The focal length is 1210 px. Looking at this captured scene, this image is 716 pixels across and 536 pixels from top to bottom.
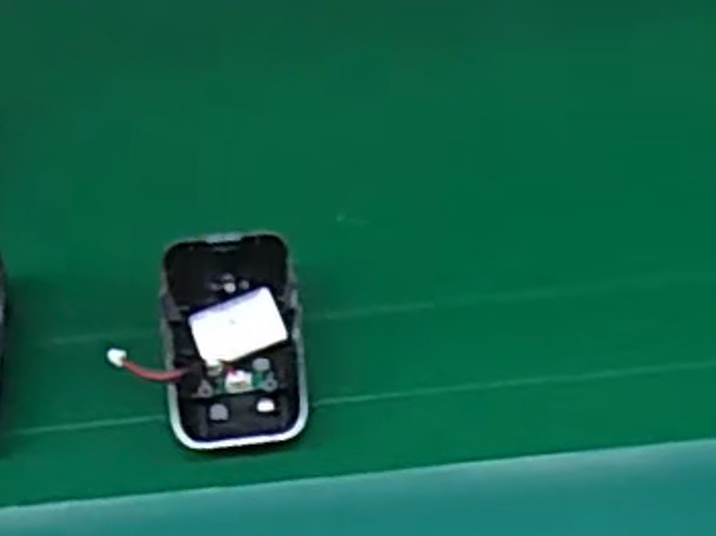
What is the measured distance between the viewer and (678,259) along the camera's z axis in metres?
0.52

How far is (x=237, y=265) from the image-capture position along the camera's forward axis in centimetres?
40.3

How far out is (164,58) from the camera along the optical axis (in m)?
0.52

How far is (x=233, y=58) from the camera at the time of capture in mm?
523

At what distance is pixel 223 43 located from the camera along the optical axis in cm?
52.3

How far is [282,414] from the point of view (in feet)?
1.31

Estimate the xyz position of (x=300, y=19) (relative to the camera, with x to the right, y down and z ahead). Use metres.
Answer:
(-0.025, -0.106, 0.533)

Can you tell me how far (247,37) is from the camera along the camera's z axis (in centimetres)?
52.6

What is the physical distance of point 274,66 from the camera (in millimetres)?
525

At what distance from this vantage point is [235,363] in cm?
40.3
